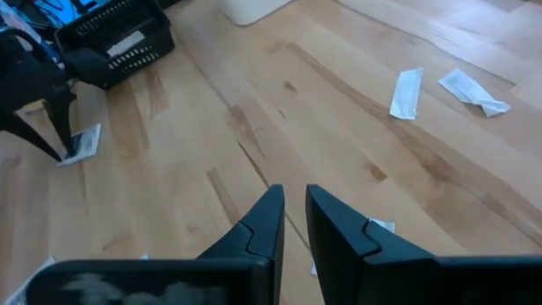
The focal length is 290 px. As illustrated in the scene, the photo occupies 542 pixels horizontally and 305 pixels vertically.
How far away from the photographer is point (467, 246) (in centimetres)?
19.0

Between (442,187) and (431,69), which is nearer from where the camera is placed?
(442,187)

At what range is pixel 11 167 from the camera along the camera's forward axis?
1.292 ft

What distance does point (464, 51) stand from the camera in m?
0.284

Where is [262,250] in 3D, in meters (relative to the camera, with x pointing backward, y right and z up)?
(-0.061, -0.002, -0.021)

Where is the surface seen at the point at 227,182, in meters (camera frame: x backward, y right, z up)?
(-0.276, -0.042, -0.028)

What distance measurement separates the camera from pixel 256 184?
0.266 m

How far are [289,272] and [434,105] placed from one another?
0.193 m

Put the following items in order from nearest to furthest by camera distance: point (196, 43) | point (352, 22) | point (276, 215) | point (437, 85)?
1. point (276, 215)
2. point (437, 85)
3. point (352, 22)
4. point (196, 43)

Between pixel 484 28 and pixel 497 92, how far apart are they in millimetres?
92

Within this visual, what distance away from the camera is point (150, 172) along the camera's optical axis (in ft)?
1.027

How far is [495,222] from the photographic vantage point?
0.633 ft

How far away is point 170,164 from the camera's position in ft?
1.020

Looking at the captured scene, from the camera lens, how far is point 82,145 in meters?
0.375

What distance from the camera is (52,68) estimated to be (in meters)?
0.276

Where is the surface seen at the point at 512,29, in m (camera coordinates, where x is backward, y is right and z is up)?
(-0.283, 0.241, 0.122)

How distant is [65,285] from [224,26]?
464mm

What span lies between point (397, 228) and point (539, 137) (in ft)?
0.430

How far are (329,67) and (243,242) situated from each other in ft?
0.968

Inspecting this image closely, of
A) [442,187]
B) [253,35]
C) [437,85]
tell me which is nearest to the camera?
[442,187]

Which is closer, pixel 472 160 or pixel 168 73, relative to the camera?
pixel 472 160

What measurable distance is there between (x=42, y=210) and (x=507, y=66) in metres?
0.503

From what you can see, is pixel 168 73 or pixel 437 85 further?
pixel 168 73
